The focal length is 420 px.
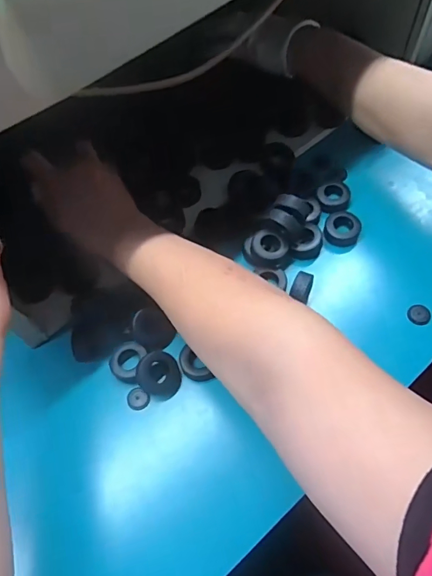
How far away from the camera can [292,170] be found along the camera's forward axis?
494 mm

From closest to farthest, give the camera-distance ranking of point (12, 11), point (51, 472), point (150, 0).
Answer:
point (12, 11), point (150, 0), point (51, 472)

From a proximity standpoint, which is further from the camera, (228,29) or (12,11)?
(228,29)

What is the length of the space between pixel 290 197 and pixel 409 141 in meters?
0.13

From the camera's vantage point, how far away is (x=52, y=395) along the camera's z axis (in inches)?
16.36

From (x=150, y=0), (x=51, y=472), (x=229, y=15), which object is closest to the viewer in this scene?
(x=150, y=0)

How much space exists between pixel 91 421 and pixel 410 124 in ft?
1.42

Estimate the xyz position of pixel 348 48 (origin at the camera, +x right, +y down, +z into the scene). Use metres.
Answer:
(0.142, -0.257, 0.469)

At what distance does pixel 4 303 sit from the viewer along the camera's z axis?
0.29m

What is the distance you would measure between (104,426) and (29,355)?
10.3 centimetres

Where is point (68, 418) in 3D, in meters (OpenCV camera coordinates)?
(-0.149, 0.132, 0.416)

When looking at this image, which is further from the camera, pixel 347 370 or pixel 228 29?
pixel 228 29

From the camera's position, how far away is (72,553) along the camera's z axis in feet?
1.20

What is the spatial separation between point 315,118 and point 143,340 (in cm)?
36.5

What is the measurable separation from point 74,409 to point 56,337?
7.5 centimetres

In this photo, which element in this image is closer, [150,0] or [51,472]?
[150,0]

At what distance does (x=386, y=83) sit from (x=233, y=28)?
0.24 meters

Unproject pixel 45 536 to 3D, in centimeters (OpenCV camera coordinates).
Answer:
(-15.4, 22.4, 36.6)

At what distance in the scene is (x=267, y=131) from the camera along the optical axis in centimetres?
55.2

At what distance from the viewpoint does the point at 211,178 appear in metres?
0.51

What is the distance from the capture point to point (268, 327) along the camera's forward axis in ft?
0.85

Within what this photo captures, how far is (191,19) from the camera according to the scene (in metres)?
0.29

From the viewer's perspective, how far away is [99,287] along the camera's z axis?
0.44m
